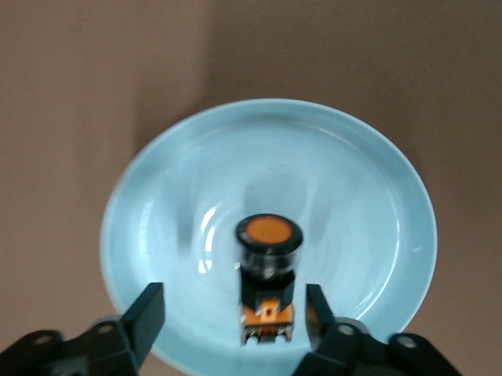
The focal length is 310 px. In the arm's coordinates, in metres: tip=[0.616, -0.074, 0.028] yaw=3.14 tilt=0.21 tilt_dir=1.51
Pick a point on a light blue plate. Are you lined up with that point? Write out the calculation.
Light blue plate: pixel (303, 162)
Where the gripper would land: (237, 276)
Gap right in the image ≈ 0.039 m
Gap up in the image ≈ 0.073 m
Image right, in the arm's axes = (cos(yaw), sin(yaw)) = (cos(3.14), sin(3.14)) = (-1.000, 0.002)
Image up, in the arm's axes = (-sin(yaw), cos(yaw)) = (-0.002, -1.000)
Move = gap right × image right + gap up × image up = 0.039 × (-1.000, 0.002) + 0.073 × (-0.002, -1.000) = (-0.039, -0.073) m
Goal = tip + move = (0.616, -0.074) + (-0.039, -0.073) = (0.577, -0.147) m
Length of the move = √((-0.039)² + (-0.073)²) = 0.083 m
Lined up (within 0.02 m)? 0.083 ≥ 0.02, so no
